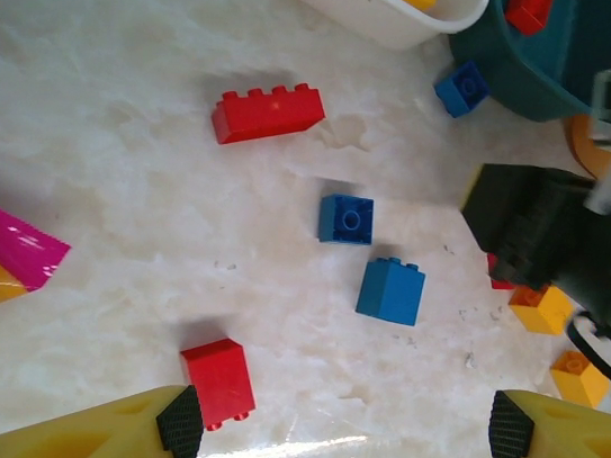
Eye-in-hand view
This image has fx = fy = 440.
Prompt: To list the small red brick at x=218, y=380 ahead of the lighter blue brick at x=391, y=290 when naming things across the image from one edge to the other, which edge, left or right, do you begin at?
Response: left

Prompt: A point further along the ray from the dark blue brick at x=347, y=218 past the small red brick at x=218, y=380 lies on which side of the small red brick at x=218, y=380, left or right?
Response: left

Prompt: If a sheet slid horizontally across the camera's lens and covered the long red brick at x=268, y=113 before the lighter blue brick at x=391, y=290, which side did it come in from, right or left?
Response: left

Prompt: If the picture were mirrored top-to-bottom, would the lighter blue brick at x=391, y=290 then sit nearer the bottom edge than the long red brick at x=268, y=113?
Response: no

